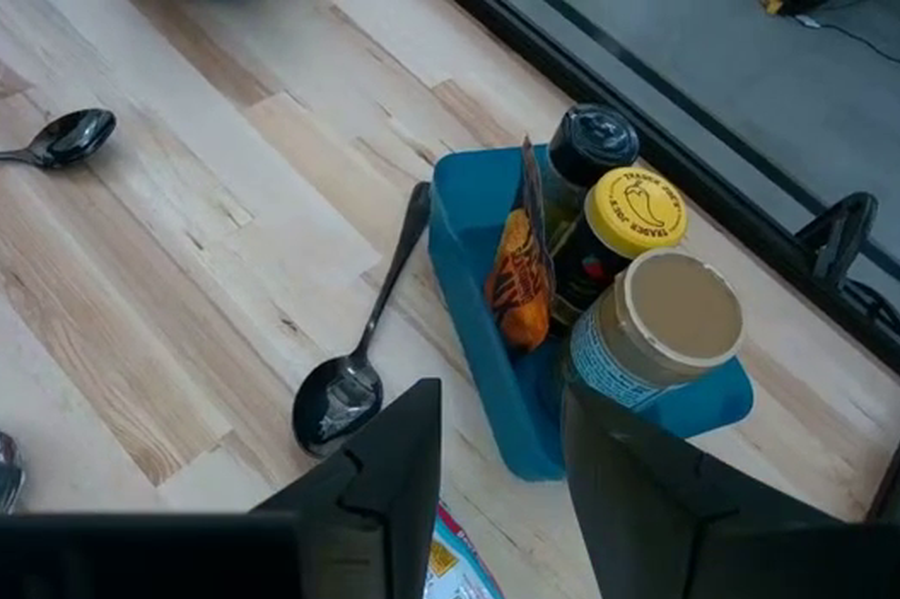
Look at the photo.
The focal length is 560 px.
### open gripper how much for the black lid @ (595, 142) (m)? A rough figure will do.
0.04 m

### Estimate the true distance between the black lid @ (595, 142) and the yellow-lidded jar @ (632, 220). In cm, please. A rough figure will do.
5 cm

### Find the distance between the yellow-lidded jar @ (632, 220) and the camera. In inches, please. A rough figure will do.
10 in

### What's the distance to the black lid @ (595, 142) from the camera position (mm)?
289 mm

